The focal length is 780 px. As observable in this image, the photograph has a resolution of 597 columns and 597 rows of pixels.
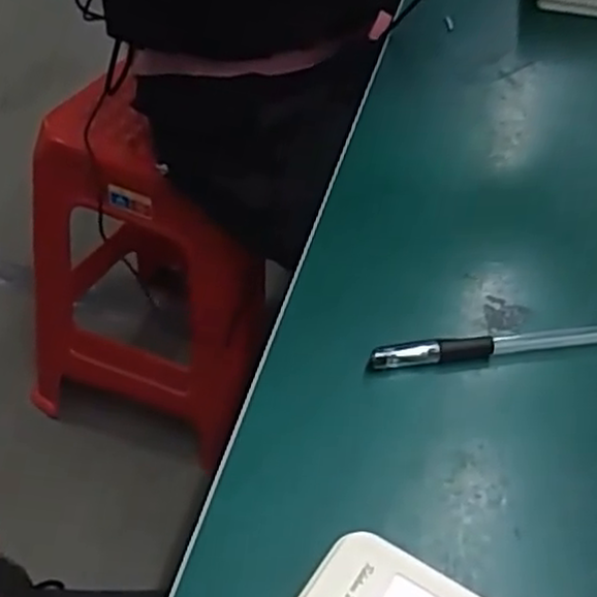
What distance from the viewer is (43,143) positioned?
3.134ft

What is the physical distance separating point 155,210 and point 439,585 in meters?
0.730

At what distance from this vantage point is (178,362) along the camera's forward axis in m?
1.085

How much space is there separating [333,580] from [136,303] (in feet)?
4.074

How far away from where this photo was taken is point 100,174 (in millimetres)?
935

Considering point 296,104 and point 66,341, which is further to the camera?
point 66,341

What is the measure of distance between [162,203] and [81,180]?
11.5 centimetres

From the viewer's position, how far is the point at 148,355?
1078 millimetres

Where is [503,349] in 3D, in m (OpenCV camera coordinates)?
(0.104, 0.026, 0.394)

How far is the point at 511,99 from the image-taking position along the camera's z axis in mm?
596

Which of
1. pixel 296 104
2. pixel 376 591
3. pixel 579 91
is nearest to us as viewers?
pixel 376 591

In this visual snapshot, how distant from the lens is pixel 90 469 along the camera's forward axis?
1.206m

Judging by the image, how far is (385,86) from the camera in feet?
1.890

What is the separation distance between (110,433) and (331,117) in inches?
25.75

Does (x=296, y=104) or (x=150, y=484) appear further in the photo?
(x=150, y=484)

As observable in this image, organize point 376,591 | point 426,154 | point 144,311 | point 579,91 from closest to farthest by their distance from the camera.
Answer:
point 376,591 < point 426,154 < point 579,91 < point 144,311

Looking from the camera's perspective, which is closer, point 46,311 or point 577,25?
point 577,25

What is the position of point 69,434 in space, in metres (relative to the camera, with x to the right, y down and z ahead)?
(-0.356, 0.211, 1.200)

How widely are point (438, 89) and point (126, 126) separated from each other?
498mm

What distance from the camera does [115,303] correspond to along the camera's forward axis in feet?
4.702

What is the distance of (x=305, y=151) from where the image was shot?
2.443 feet

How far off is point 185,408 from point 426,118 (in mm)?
666

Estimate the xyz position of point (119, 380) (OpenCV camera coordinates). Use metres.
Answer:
(-0.262, 0.120, 1.130)
